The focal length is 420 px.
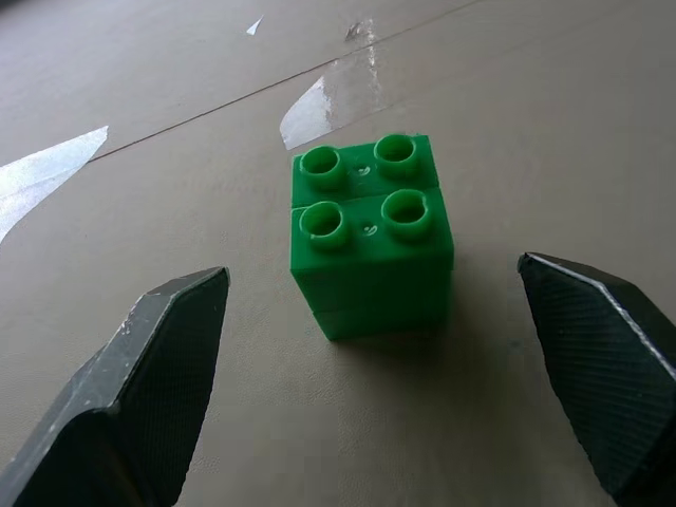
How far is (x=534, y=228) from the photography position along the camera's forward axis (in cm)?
12.2

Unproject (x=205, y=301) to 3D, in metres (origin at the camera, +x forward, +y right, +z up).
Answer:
(0.085, -0.027, -0.009)

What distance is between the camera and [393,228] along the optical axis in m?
0.082

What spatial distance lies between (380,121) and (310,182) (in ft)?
0.284

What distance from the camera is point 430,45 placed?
0.193 metres

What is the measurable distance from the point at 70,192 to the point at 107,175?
0.019 metres

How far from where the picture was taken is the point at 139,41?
26.9cm

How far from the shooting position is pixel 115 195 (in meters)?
0.181

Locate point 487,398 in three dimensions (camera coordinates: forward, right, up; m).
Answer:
(0.098, 0.035, -0.034)

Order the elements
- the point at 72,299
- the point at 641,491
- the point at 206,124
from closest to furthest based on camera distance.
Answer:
the point at 641,491
the point at 72,299
the point at 206,124

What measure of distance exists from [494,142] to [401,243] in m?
0.086

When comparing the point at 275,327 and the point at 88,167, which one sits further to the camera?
the point at 88,167

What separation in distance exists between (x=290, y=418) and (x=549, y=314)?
6.7 cm

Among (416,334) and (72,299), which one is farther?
(72,299)

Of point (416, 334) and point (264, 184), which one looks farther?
point (264, 184)

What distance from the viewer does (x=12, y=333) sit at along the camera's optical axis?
0.148 metres

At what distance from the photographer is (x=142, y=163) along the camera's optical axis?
0.191 m

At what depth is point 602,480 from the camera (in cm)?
6.9

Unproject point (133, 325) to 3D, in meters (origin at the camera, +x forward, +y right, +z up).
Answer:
(0.066, -0.033, -0.011)

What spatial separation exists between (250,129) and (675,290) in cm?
16.3

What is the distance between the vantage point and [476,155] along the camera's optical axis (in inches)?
5.74

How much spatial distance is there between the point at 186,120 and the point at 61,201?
0.223 feet

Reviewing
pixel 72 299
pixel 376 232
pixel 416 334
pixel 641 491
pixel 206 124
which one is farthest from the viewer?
pixel 206 124
